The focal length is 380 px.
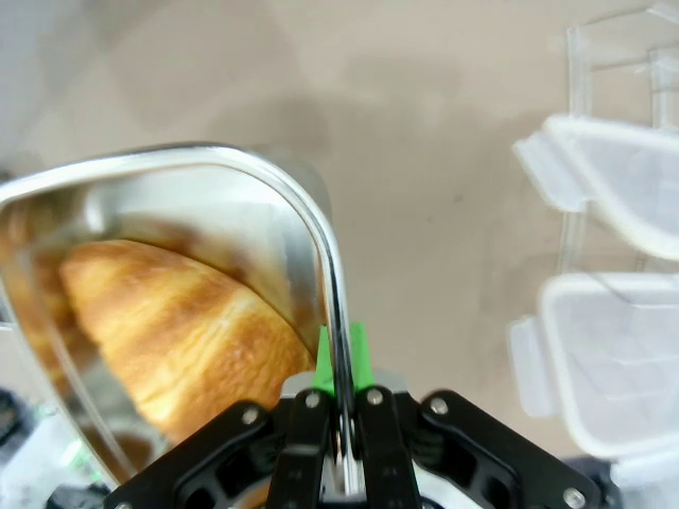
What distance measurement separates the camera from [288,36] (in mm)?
251

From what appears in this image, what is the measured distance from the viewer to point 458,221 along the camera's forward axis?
0.937 feet

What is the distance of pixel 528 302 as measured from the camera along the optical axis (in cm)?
30.1

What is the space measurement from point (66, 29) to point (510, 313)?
0.492 meters

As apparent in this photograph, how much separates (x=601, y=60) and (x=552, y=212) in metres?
0.134

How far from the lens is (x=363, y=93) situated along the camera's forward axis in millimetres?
261

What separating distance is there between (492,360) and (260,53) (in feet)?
1.056

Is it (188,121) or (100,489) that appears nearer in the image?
(188,121)

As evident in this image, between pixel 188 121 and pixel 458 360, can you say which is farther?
pixel 458 360

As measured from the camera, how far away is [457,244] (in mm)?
292

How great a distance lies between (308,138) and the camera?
0.277 m

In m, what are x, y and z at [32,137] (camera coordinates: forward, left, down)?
(0.296, 0.320, -0.130)

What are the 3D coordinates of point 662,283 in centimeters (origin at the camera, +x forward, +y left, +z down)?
(24.2, -27.0, 1.8)

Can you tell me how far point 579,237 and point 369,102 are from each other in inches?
7.87

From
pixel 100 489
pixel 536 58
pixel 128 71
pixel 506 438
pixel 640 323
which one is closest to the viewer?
pixel 506 438

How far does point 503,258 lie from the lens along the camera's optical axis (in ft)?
0.955

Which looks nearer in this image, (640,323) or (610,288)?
(610,288)

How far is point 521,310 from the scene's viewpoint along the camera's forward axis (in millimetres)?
305

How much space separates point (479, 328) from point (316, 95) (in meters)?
0.230

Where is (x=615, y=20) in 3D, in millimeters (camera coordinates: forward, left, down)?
(208, -223, -195)

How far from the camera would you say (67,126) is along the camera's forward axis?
11.37 inches

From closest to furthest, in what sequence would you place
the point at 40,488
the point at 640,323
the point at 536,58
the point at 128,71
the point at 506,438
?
the point at 506,438, the point at 536,58, the point at 128,71, the point at 640,323, the point at 40,488

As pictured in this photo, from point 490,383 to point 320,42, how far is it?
1.067 ft
